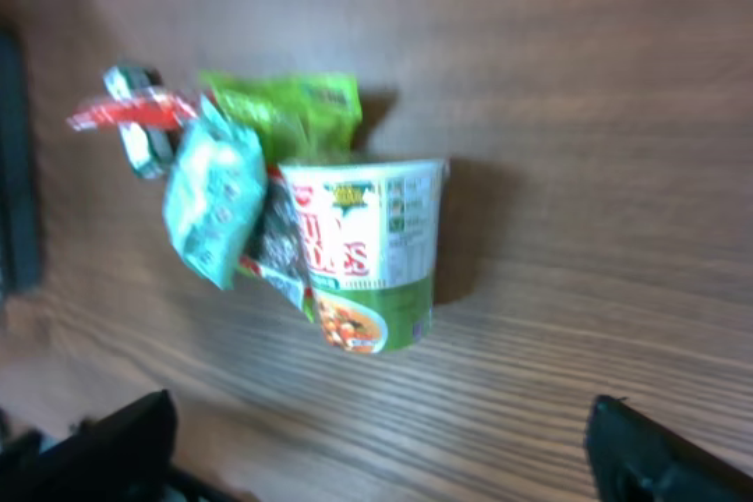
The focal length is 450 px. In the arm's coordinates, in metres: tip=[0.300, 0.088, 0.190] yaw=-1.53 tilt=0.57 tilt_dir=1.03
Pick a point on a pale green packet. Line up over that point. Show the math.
Pale green packet: at (219, 176)
Where the gripper would land: (540, 271)
Offset right in the picture ≈ -0.212 m
Offset up in the picture ≈ 0.057 m
Picture right, in the arm's axes = (cos(yaw), sin(yaw)) = (cos(-1.53), sin(-1.53)) = (0.041, -0.999)
Picture up, in the arm's axes = (-sin(yaw), cos(yaw)) = (0.999, 0.041)
Move = offset right × picture right + offset up × picture up = -0.212 × (0.041, -0.999) + 0.057 × (0.999, 0.041) = (0.048, 0.214) m
New position = tip + move = (0.300, 0.088) + (0.048, 0.214) = (0.348, 0.302) m
Distance to move = √(0.048² + 0.214²) = 0.219 m
Lined up to begin with (within 0.02 m)? 0.219 ≥ 0.02, so no
